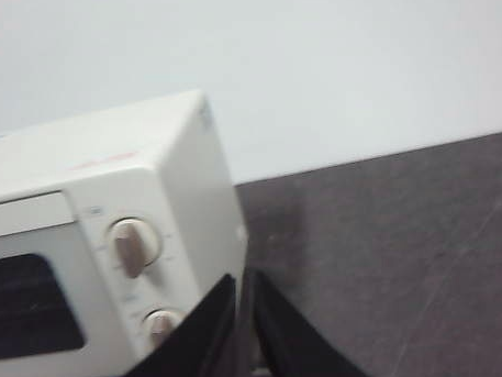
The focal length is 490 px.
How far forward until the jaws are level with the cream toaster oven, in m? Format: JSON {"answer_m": 0.194}
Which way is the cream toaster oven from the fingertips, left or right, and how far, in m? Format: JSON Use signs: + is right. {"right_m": -0.131}
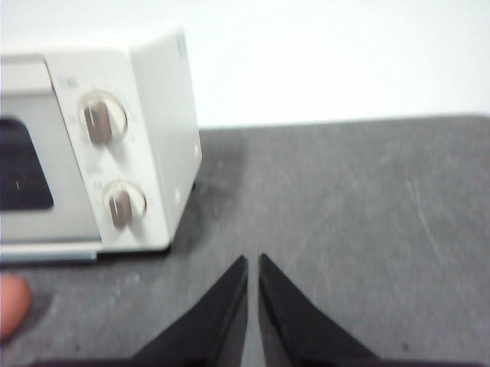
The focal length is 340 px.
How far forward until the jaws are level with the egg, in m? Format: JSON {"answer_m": 0.128}
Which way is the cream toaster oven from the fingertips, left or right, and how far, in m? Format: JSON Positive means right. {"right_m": -0.122}
